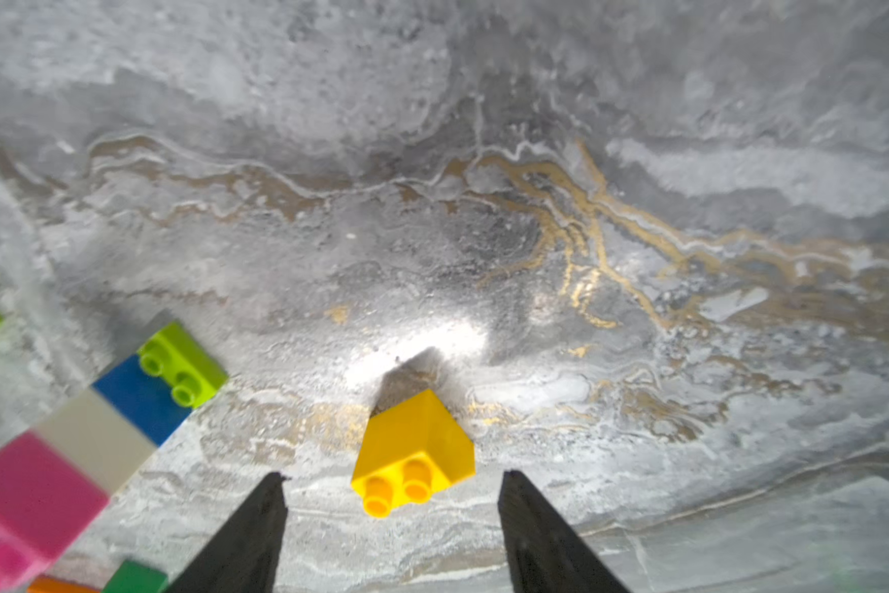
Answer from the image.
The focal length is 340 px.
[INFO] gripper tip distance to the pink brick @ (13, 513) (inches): 4
